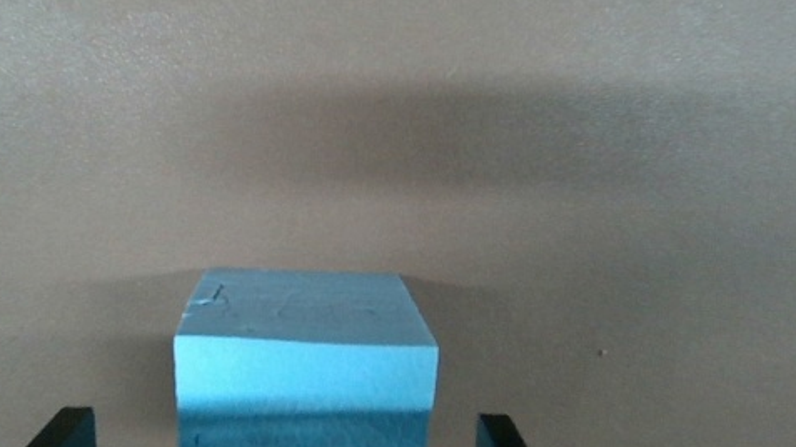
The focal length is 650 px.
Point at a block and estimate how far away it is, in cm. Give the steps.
Location: (302, 442)
Edge pixels: (177, 423), (427, 429)
Size in pixels = √((427 - 177)² + (429 - 423)²) = 250 px
Real size ≈ 5.7 cm
Distance = focal length · real size / size in pixels = 650 · 5.7 / 250 = 14.8 cm
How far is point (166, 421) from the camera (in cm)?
20.7
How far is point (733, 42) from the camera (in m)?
0.196
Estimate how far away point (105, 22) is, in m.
0.185
